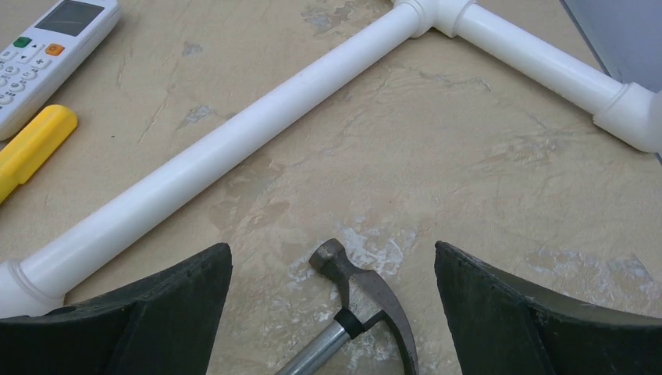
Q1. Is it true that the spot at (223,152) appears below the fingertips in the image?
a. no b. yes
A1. a

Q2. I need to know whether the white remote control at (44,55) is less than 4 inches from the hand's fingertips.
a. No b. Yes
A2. a

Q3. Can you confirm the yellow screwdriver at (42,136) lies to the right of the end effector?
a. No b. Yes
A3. a

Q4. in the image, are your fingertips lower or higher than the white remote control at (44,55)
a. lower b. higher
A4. a

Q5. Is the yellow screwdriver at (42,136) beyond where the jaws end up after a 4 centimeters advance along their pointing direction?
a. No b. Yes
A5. b

